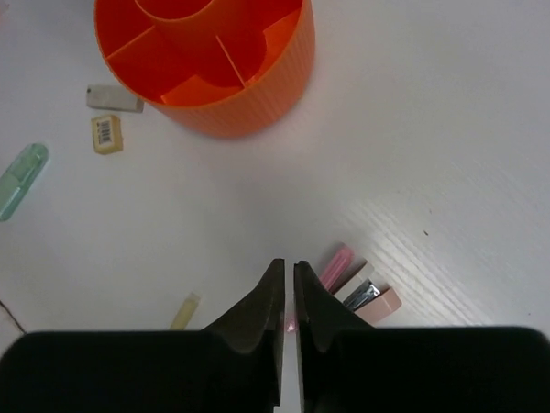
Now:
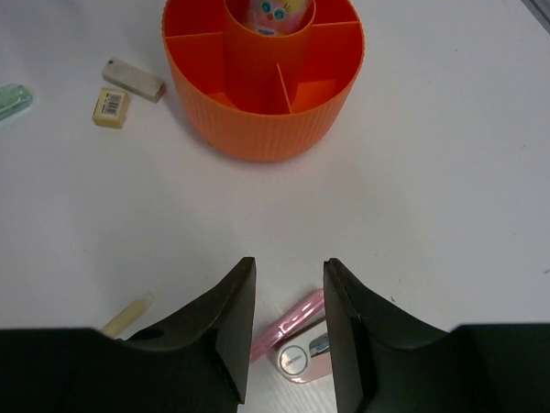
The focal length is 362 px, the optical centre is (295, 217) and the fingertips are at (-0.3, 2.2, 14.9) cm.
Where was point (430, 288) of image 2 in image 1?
[465, 209]
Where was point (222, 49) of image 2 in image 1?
[163, 40]
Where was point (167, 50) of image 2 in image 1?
[112, 70]
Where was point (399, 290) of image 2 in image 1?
[431, 221]
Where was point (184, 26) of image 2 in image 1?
[121, 34]
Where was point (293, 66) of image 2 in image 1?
[241, 23]
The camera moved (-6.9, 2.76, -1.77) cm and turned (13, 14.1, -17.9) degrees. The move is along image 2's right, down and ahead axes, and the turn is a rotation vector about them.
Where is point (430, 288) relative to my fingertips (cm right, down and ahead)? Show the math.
In image 1: (465, 209)
Lens distortion: small
With the camera's turn undone = (465, 209) rotated by (-13, -14.1, 17.9) degrees = (353, 326)
Parallax in x = 353 − 430 = -77 px
Pixels from centre = 353 − 295 = 58 px
Depth = (focal length × move right − pixels from centre × move ahead) ÷ parallax = (362 × (-6.9) − 58 × (-1.77)) ÷ (-77) = (-2497.8 − (-102.66)) ÷ (-77) = -2395.14 ÷ (-77) = 31.1 cm
Right of the camera = (x − centre x) × depth ÷ focal length = (430 − 295) × 31.1 ÷ 362 = 11.6 cm
Down from the camera = (y − centre y) × depth ÷ focal length = (288 − 217) × 31.1 ÷ 362 = 6.1 cm
Offset = (right, down, depth) − fingertips = (11.6, 6.1, 31.1) − (-0.3, 2.2, 14.9) = (11.9, 3.9, 16.2) cm
Between the fingers? no
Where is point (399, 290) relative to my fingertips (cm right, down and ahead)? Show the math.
In image 1: (431, 221)
Lens distortion: small
With the camera's turn undone = (431, 221) rotated by (-13, -14.1, 17.9) degrees = (320, 329)
Parallax in x = 320 − 399 = -79 px
Pixels from centre = 320 − 295 = 25 px
Depth = (focal length × move right − pixels from centre × move ahead) ÷ parallax = (362 × (-6.9) − 25 × (-1.77)) ÷ (-79) = (-2497.8 − (-44.25)) ÷ (-79) = -2453.55 ÷ (-79) = 31.1 cm
Right of the camera = (x − centre x) × depth ÷ focal length = (399 − 295) × 31.1 ÷ 362 = 8.9 cm
Down from the camera = (y − centre y) × depth ÷ focal length = (290 − 217) × 31.1 ÷ 362 = 6.3 cm
Offset = (right, down, depth) − fingertips = (8.9, 6.3, 31.1) − (-0.3, 2.2, 14.9) = (9.2, 4.1, 16.2) cm
Between the fingers? no
